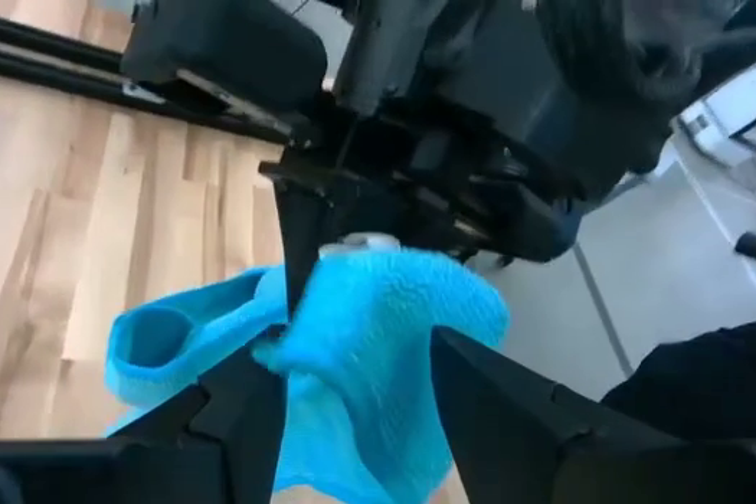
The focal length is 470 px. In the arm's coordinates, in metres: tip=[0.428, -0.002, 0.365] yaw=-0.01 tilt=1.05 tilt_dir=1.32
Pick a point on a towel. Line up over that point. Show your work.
Towel: pixel (366, 452)
Where the gripper would land: below the image
Gap right in the image: about 0.004 m
Gap up in the image: about -0.022 m (measured in the arm's xy plane; from this camera angle, the point appears above the landing spot)
Image right, in the arm's axes = (cos(yaw), sin(yaw)) = (cos(-0.01), sin(-0.01)) = (1.000, -0.010)
Image up, in the arm's axes = (-sin(yaw), cos(yaw)) = (0.010, 1.000)
Move = gap right * image right + gap up * image up = 0.004 * (1.000, -0.010) + (-0.022) * (0.010, 1.000) = (0.004, -0.022) m
Target = tip + move = (0.428, -0.002) + (0.004, -0.022) = (0.432, -0.024) m
Length of the move = sqrt(0.004^2 + (-0.022)^2) = 0.022 m
Lined up already (within 0.02 m)? 0.022 >= 0.02, so no
